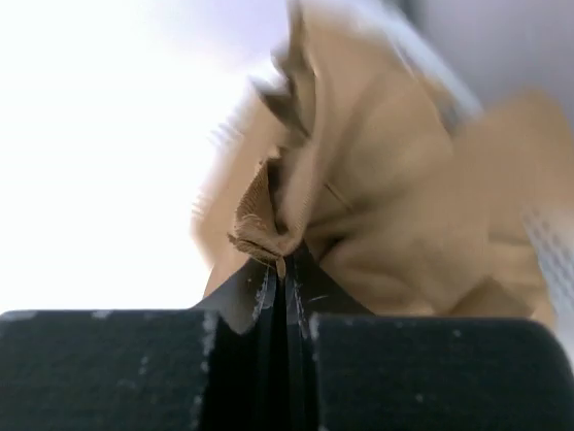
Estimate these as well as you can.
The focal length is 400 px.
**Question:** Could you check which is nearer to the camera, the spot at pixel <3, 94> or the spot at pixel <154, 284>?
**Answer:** The spot at pixel <3, 94>

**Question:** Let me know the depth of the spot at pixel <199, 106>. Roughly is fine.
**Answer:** 42 centimetres

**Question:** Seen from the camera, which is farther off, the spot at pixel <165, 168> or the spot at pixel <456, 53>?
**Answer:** The spot at pixel <165, 168>

